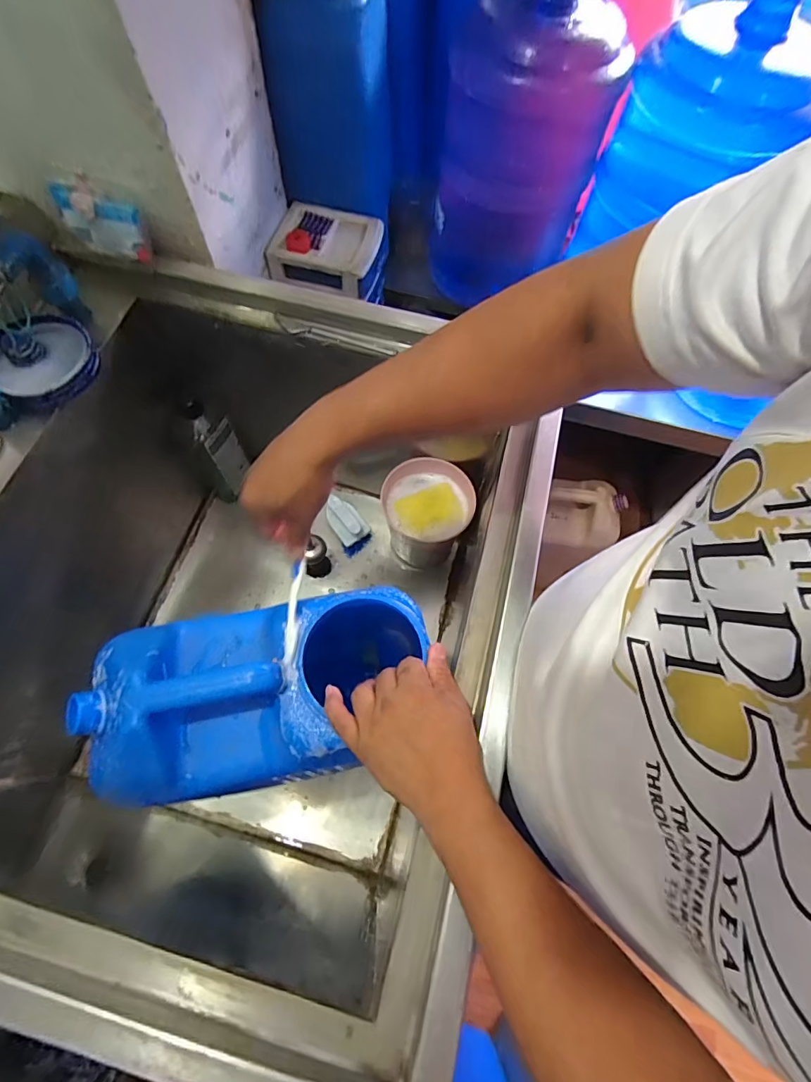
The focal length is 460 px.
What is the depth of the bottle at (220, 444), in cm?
79.0
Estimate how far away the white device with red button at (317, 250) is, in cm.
76.7
